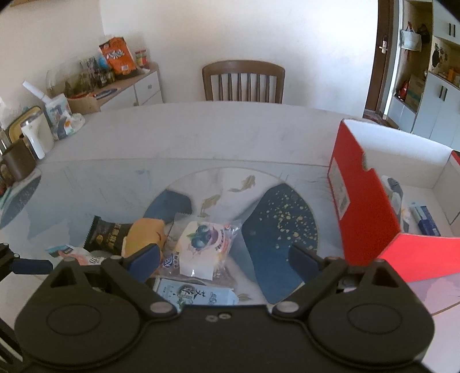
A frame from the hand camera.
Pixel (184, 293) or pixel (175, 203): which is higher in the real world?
Pixel (184, 293)
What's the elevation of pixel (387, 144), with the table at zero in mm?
Approx. 82 millimeters
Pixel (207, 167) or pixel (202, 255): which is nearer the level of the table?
Pixel (207, 167)
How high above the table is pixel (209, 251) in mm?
Approx. 44 millimeters
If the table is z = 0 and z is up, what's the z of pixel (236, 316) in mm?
Approx. 169 millimeters
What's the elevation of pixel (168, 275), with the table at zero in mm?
Approx. 34 millimeters
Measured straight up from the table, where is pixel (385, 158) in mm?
Approx. 54 millimeters
